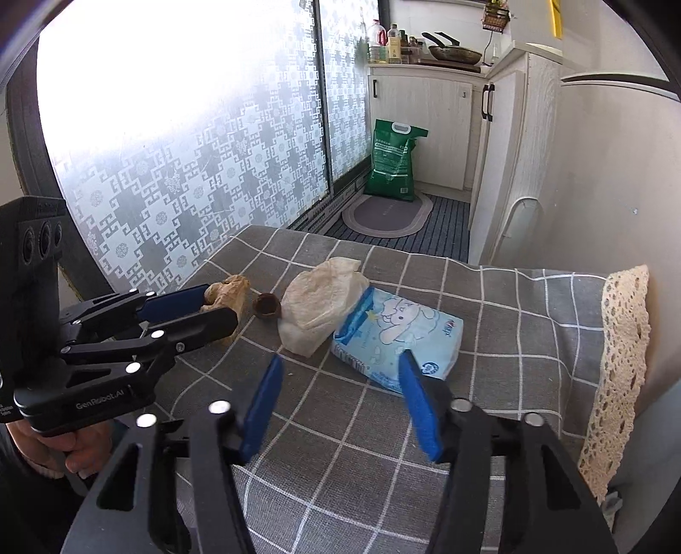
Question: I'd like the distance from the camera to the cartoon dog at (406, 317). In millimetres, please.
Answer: Depth: 163 mm.

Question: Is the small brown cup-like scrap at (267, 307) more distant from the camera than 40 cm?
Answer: no

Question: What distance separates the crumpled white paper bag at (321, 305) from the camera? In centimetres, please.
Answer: The depth is 17.2 cm.

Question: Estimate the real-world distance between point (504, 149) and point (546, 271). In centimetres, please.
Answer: Roughly 38.5 cm in a straight line.

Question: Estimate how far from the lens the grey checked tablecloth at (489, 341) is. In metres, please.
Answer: Its depth is about 0.155 m.

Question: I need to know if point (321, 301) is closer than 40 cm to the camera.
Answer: yes

